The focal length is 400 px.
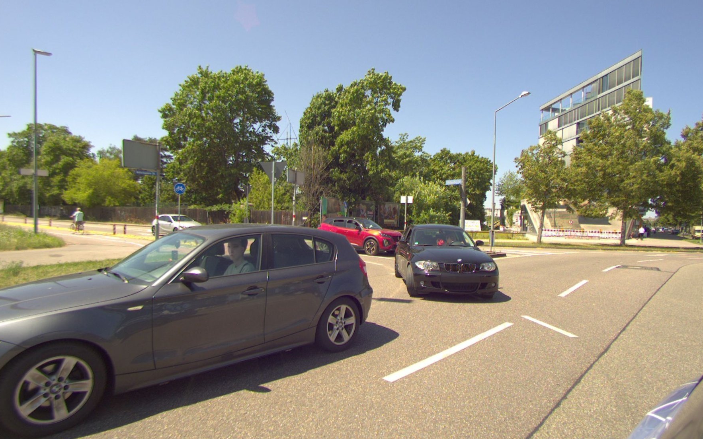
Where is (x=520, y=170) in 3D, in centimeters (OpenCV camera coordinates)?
(1434, -401, 3385)

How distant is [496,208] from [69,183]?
184 ft

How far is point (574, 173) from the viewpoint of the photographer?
28961mm

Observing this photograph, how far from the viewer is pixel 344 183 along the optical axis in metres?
37.4

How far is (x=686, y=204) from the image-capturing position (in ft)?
106

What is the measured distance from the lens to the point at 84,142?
57.9m

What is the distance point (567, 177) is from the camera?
29964 millimetres

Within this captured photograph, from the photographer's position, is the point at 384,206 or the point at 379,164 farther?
the point at 384,206

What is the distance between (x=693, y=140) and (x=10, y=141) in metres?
89.3

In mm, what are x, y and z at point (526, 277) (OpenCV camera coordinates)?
(4624, 1484, 10566)

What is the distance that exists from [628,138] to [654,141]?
188 cm

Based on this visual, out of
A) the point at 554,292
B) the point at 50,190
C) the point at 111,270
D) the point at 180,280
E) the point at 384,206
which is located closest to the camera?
the point at 111,270

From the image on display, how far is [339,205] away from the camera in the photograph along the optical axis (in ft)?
124

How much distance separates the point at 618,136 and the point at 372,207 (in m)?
22.2

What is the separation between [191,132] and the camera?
4668 centimetres

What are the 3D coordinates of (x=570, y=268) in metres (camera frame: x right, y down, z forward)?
(7.11, 1.53, 13.03)

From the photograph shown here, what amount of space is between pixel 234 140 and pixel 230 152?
7.46m

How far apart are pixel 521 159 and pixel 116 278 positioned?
32.4m

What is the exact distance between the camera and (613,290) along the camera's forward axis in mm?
8724

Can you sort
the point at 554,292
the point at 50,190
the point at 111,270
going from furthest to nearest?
1. the point at 50,190
2. the point at 554,292
3. the point at 111,270

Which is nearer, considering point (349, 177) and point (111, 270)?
point (111, 270)

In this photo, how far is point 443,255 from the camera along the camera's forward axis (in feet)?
24.5

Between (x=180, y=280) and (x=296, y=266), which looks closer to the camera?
(x=296, y=266)
